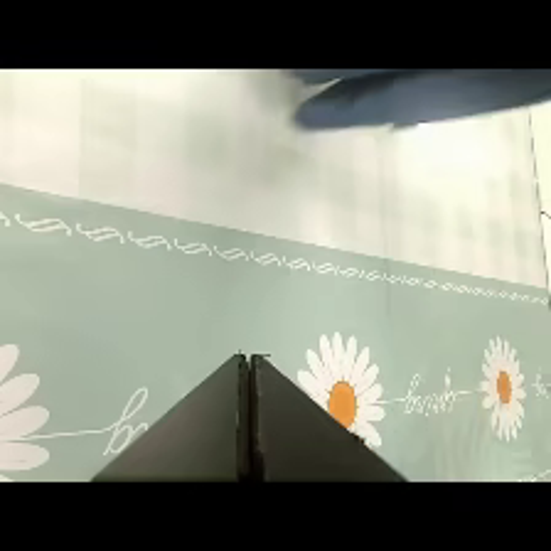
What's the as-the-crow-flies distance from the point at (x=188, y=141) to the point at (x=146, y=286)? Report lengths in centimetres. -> That's roughly 11.0 centimetres.
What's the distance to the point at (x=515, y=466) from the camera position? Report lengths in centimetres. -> The point at (x=515, y=466) sits about 69.8 centimetres away.
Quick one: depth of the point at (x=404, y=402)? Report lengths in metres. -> The camera is 0.554 metres from the point at (x=404, y=402).
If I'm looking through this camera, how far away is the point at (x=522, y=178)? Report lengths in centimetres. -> Around 83.3 centimetres.
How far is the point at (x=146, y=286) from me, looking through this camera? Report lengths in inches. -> The depth is 14.5 inches.
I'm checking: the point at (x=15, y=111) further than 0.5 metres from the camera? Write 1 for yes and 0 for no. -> 0
